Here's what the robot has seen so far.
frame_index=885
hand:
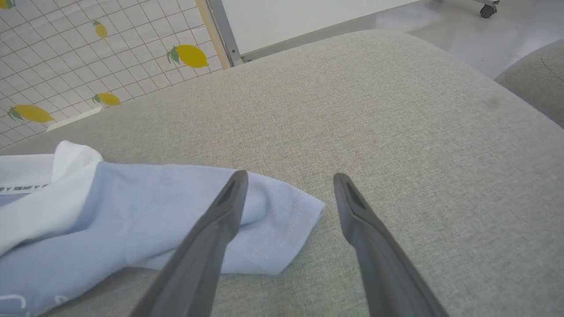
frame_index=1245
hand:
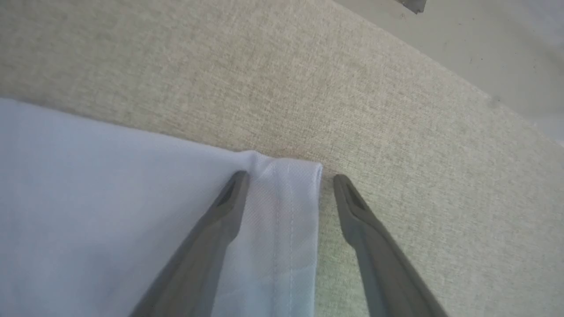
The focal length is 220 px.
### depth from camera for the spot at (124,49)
9.1 centimetres.

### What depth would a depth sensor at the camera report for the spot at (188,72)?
9.6 centimetres.

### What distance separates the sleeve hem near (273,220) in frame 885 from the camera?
14.7 centimetres.

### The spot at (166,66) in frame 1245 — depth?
9.4 centimetres.

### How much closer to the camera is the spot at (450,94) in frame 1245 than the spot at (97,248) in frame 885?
2.0 centimetres.

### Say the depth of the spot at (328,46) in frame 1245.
10.4 centimetres.

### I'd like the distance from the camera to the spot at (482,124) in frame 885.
18.7 centimetres.

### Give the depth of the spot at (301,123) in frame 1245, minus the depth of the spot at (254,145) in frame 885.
-9.7 centimetres.

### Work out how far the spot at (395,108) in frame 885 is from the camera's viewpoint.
21.0 centimetres.

